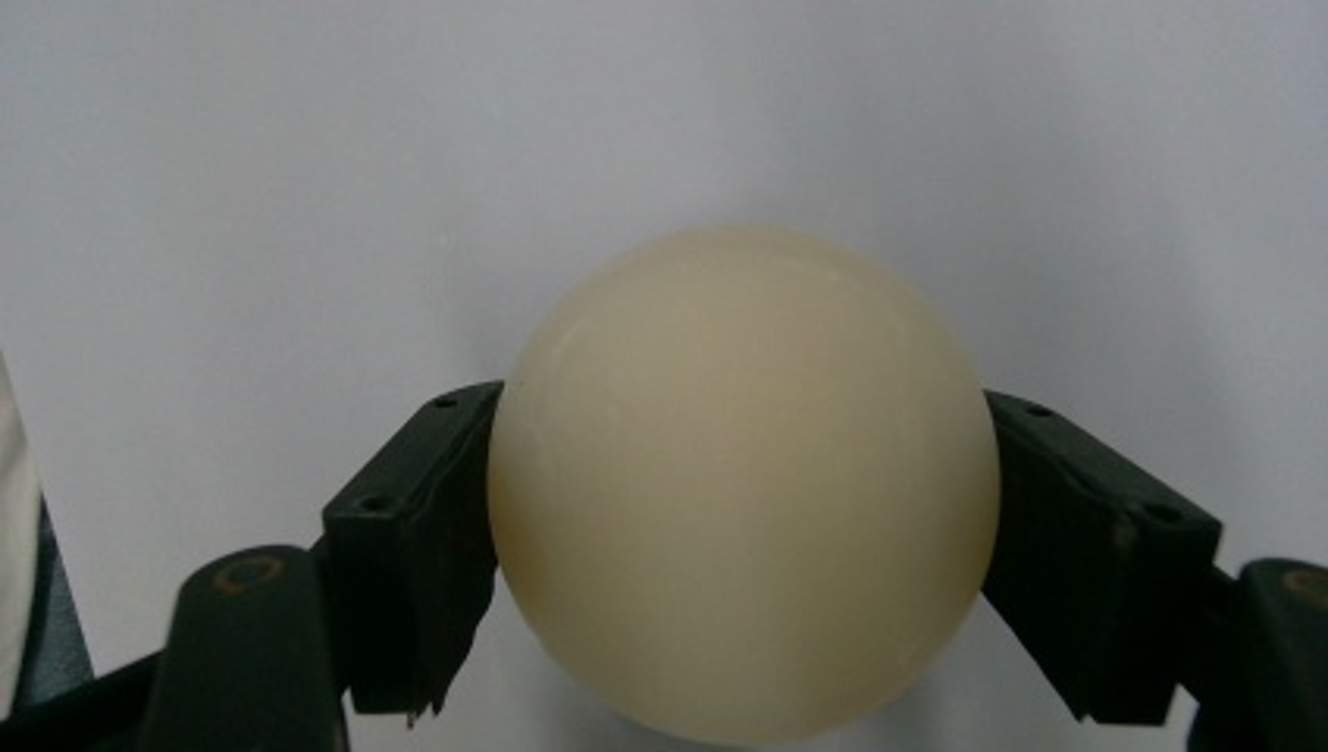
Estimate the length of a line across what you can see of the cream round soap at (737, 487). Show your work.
Physical span ~ 5.9 cm
Opposite edges: (490, 487), (997, 487)
Apparent span = 997 - 490 = 507 px
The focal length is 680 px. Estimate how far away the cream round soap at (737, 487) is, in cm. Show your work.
Distance = focal length * physical span / apparent span = 680 * 5.9 / 507 = 7.9 cm
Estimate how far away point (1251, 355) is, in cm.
11.6
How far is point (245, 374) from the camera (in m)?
0.117
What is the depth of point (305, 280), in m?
0.117
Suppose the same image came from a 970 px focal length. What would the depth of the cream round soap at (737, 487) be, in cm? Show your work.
Distance = focal length * physical span / apparent span = 970 * 5.9 / 507 = 11.3 cm
